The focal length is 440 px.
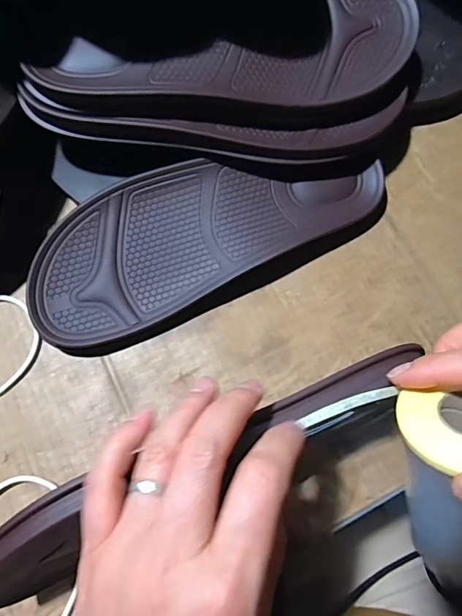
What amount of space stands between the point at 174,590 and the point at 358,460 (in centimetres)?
17.3

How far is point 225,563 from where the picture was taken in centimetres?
14.9

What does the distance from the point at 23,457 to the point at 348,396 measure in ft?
0.71

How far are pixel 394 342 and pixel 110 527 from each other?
225mm

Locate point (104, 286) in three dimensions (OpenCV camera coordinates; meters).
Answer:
(-0.089, -0.015, 0.312)

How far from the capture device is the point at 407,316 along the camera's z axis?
12.66 inches

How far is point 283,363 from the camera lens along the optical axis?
1.022 ft

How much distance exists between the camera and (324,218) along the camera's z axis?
0.32 metres

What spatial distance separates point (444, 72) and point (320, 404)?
11.70 inches

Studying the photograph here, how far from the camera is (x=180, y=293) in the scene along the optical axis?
1.023ft

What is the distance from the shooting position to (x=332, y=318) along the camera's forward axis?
0.32 m

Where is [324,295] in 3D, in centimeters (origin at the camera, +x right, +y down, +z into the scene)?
(6.9, -0.9, 32.6)

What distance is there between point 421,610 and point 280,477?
0.32 m

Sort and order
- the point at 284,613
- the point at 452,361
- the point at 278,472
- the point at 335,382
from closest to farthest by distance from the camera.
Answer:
the point at 278,472 < the point at 452,361 < the point at 335,382 < the point at 284,613

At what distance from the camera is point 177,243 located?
316 mm

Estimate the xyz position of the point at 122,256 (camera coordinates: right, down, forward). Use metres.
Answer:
(-0.077, -0.036, 0.312)

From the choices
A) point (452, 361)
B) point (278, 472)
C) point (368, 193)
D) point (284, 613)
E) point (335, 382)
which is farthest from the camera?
point (284, 613)

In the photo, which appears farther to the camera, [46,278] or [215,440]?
[46,278]

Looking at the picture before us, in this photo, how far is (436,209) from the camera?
0.35 meters

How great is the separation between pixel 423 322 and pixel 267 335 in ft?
0.37

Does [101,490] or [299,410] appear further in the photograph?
[299,410]

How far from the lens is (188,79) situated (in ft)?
0.94

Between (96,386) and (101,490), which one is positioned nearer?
(101,490)
